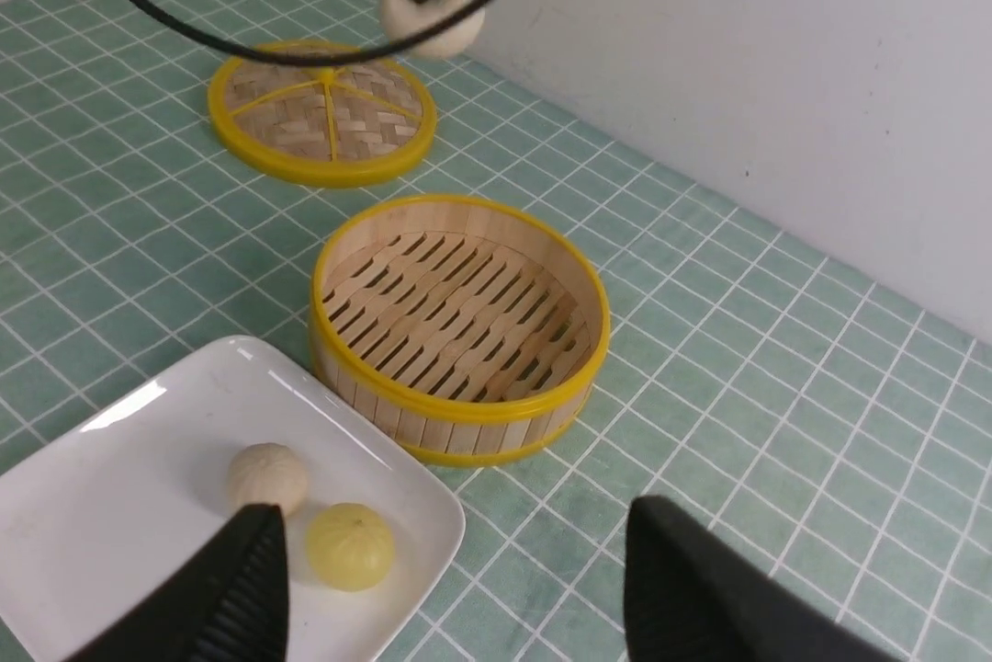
Estimate the basket @ (459, 302)'s real width, not how big it looks in the image. Measure in mm. Number only. 228
Depth reading at the basket @ (459, 302) in mm? Number only. 666
